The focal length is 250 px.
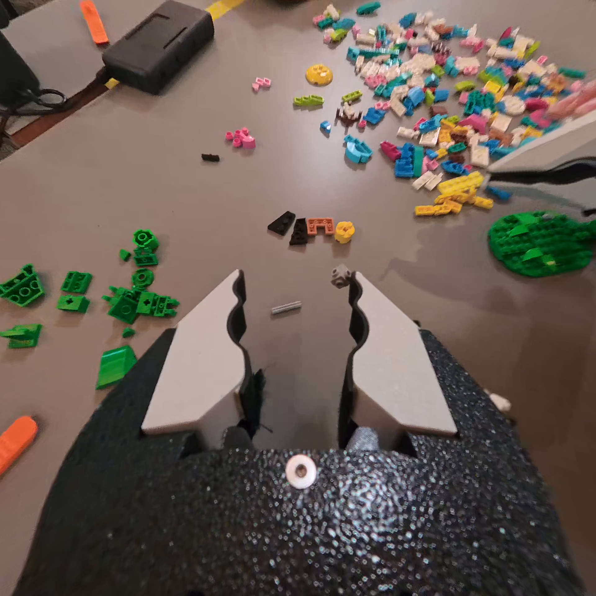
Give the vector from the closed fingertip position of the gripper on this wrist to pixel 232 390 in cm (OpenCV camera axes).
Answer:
(-1.8, 4.1, -8.3)

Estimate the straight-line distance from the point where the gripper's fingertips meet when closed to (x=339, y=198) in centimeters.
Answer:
12.3

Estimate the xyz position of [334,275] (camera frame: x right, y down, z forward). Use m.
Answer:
(0.022, -0.013, 0.149)

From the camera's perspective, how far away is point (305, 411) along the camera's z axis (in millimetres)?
174

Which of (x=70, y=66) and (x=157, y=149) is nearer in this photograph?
(x=157, y=149)

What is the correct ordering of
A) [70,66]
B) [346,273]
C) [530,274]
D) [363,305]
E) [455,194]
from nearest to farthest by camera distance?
1. [363,305]
2. [346,273]
3. [530,274]
4. [455,194]
5. [70,66]

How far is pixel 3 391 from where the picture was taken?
0.168 meters

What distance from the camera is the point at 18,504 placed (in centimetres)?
14.9

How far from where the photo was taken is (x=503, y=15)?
0.361 m

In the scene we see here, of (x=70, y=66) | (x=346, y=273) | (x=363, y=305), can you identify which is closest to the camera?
(x=363, y=305)

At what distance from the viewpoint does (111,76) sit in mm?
267

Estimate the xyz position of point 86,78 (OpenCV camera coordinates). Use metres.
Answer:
(-0.231, -0.240, 0.273)

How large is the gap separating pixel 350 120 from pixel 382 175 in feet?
0.241

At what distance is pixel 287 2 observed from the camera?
344 mm

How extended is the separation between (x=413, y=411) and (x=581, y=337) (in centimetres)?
24.1

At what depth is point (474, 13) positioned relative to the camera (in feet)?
1.179

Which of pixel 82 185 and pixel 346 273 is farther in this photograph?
pixel 82 185

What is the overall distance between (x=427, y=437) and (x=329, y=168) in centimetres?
25.1

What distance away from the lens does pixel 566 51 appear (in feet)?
1.108

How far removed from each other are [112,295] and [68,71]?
28.3 centimetres

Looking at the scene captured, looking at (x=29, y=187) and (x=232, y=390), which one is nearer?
(x=232, y=390)

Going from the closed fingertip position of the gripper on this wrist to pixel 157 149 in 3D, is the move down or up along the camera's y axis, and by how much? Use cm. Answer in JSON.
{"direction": "up", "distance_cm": 13.1}

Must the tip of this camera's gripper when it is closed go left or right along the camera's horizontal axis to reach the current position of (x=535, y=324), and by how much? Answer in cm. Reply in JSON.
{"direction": "right", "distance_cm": 19.3}

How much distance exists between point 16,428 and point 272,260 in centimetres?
19.9

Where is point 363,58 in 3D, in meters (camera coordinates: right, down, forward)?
(0.079, -0.289, 0.302)

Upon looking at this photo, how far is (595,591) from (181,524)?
0.853ft

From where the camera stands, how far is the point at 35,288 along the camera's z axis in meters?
0.186
